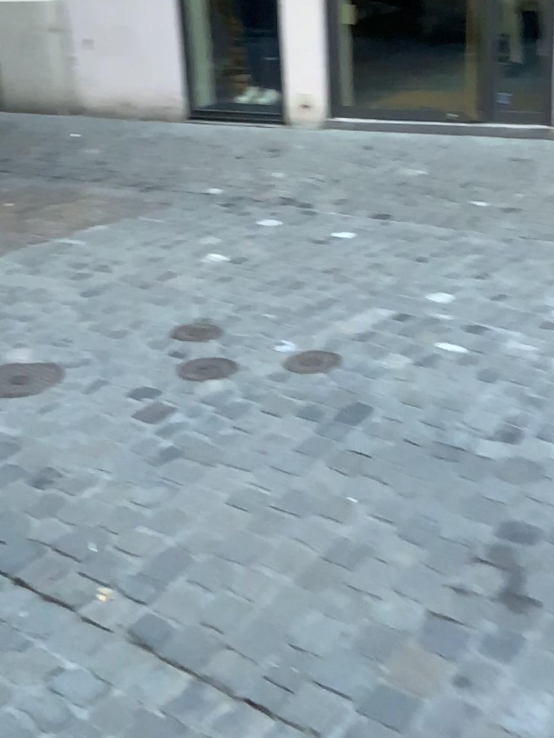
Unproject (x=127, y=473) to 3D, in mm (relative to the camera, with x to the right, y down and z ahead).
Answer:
(-373, 257, 2610)

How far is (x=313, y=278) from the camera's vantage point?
384 centimetres

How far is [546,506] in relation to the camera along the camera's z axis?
2343 millimetres

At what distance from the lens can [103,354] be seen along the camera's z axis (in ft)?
10.8

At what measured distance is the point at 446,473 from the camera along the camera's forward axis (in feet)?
8.24

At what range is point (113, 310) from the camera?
3640 millimetres

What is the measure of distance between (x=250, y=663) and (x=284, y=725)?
0.17m

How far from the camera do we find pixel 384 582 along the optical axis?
2.15m

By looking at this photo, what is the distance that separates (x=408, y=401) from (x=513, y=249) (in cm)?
145

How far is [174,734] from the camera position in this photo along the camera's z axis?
182 centimetres

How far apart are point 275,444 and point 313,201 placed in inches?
95.5

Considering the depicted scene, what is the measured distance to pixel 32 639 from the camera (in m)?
2.06

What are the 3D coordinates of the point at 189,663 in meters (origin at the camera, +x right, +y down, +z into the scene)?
(-0.16, 0.55, 1.97)

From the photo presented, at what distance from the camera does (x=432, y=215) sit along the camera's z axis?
4563 mm

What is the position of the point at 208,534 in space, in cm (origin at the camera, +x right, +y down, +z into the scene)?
(-15, 37, 234)
